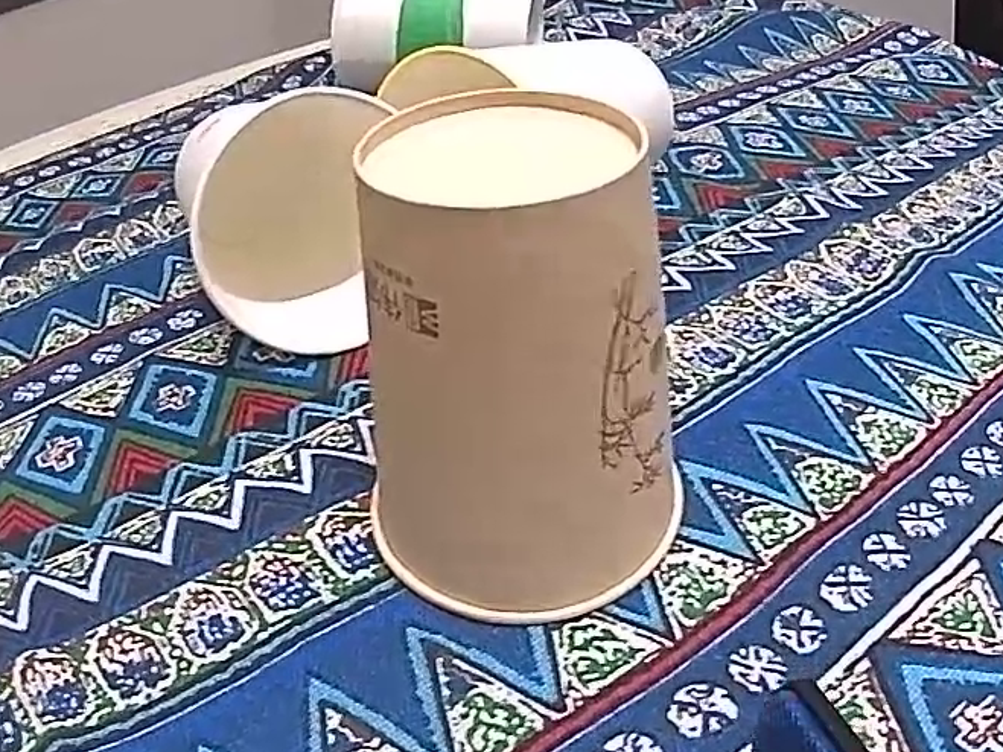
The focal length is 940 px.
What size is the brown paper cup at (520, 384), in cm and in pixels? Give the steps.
Physical size ≈ 10.4 cm
Edges: (506, 90), (532, 621)
Size in pixels = √((532 - 506)² + (621 - 90)²) = 532 px
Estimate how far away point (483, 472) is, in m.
0.166
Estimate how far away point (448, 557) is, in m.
0.182
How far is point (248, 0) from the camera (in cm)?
114.9
